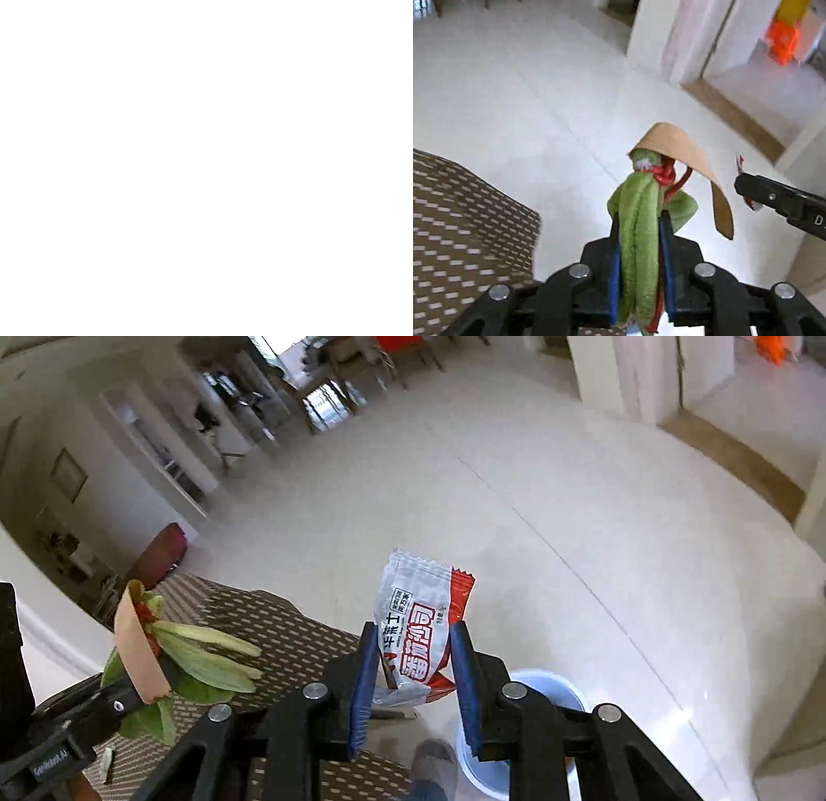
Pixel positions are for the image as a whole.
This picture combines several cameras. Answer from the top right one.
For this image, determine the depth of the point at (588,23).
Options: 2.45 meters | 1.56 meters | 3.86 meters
2.45 meters
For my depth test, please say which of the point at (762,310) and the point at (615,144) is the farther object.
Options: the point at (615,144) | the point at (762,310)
the point at (615,144)
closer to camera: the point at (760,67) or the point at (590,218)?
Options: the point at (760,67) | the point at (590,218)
the point at (590,218)
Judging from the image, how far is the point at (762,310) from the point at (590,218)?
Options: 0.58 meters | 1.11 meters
1.11 meters
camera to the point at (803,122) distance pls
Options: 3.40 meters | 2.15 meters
2.15 meters
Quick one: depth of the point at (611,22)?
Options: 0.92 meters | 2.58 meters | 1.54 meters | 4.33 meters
2.58 meters
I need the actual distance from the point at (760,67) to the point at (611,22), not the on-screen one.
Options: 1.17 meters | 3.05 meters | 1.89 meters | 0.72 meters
1.89 meters
